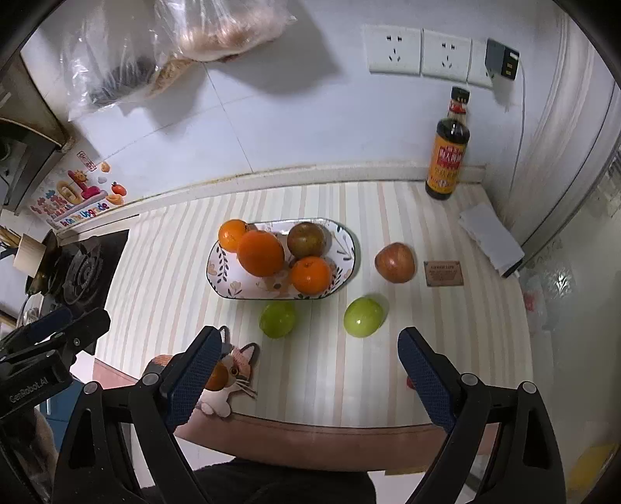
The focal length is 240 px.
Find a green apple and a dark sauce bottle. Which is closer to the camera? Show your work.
Green apple: pixel (276, 321), depth ~ 33.9 cm
Dark sauce bottle: pixel (451, 132), depth ~ 30.3 cm
Comparison: 30.3 < 33.9
Answer: dark sauce bottle
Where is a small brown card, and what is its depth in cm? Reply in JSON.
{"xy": [441, 273], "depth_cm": 36.9}
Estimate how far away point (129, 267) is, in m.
0.513
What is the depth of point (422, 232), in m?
0.413
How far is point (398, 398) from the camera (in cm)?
29.4
